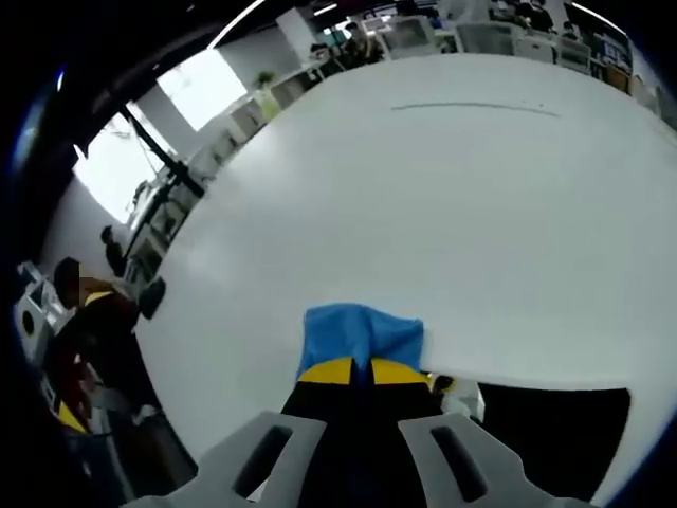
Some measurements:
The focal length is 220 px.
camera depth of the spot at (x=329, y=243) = 200 millimeters
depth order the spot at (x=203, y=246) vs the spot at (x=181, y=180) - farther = the spot at (x=181, y=180)
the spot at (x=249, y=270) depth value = 228 millimeters
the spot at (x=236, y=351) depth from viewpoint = 177 millimeters
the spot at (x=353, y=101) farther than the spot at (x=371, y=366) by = 310 millimeters
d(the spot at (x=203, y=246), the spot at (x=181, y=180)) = 515 millimeters
